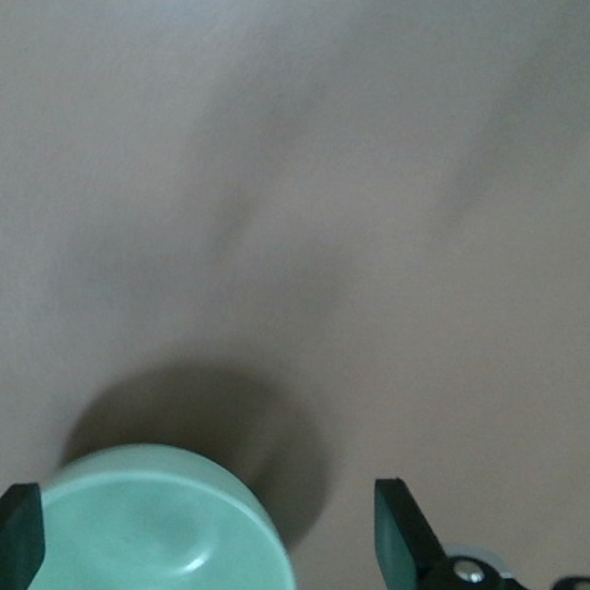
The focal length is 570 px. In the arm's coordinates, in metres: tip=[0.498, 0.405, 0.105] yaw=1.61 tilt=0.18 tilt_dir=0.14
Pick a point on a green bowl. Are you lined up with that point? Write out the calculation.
Green bowl: pixel (162, 543)
Spot straight below the gripper: (219, 341)
Error right in the picture ≈ -0.030 m
Error up in the picture ≈ -0.095 m
Picture right, in the arm's axes = (cos(yaw), sin(yaw)) = (cos(1.61), sin(1.61)) = (-0.039, 0.999)
Picture up, in the arm's axes = (-sin(yaw), cos(yaw)) = (-0.999, -0.039)
Move = error right * picture right + error up * picture up = -0.030 * (-0.039, 0.999) + (-0.095) * (-0.999, -0.039) = (0.096, -0.026) m
New position = tip + move = (0.498, 0.405) + (0.096, -0.026) = (0.594, 0.379) m
Length of the move = sqrt(0.096^2 + (-0.026)^2) = 0.099 m
Lined up (within 0.02 m)? 0.099 >= 0.02, so no
